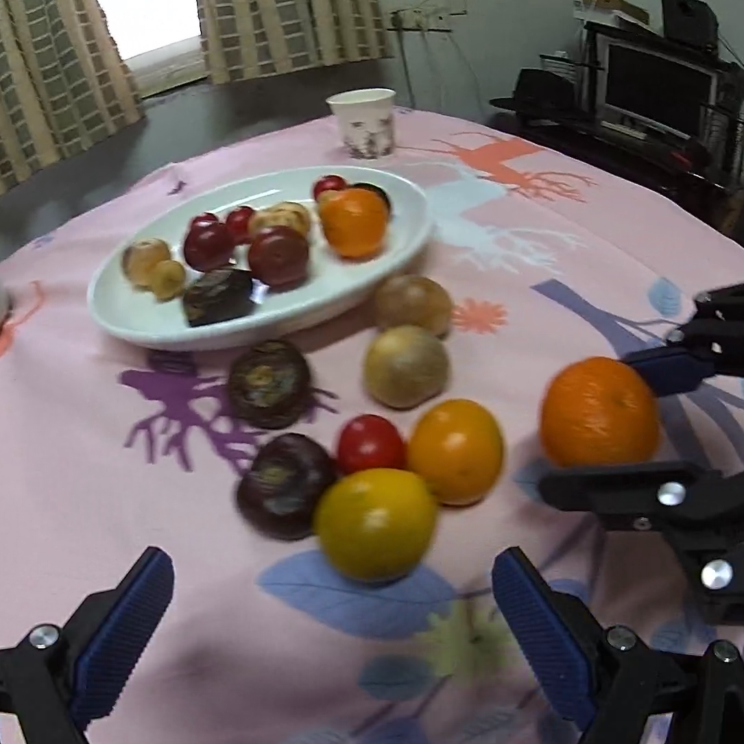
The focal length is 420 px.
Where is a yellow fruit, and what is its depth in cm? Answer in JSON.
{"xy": [374, 522], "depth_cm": 12.7}
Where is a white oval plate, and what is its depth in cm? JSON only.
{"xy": [167, 320], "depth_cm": 25.8}
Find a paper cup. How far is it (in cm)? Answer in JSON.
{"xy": [363, 123], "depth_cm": 35.4}
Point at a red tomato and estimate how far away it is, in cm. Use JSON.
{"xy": [371, 444], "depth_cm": 15.8}
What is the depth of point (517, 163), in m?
0.347
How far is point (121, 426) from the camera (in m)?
0.209
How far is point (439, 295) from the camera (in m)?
0.199
